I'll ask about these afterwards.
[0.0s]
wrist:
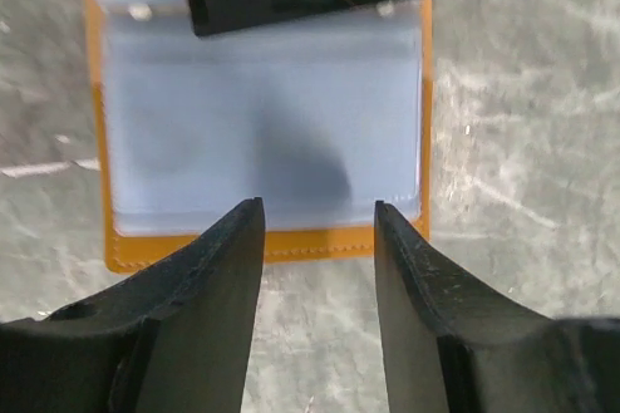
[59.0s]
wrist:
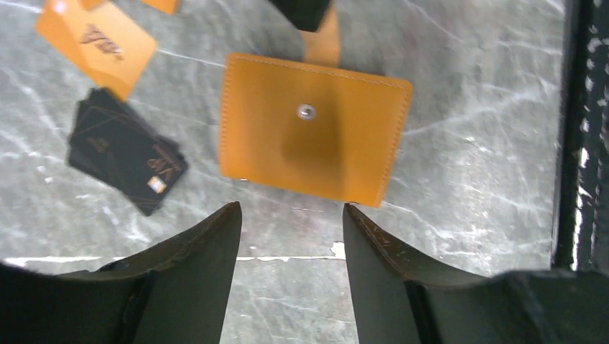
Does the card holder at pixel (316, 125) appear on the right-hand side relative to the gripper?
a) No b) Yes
b) Yes

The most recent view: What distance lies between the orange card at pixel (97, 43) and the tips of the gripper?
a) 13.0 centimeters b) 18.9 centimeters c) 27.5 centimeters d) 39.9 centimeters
b) 18.9 centimeters

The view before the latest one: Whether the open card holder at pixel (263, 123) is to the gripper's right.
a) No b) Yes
a) No

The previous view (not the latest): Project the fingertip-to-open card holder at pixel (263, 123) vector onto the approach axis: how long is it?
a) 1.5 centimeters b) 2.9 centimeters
b) 2.9 centimeters

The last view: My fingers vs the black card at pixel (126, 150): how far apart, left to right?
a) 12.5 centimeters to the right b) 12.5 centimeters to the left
b) 12.5 centimeters to the left

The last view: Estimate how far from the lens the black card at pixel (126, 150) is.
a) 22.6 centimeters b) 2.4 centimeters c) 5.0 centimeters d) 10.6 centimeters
a) 22.6 centimeters

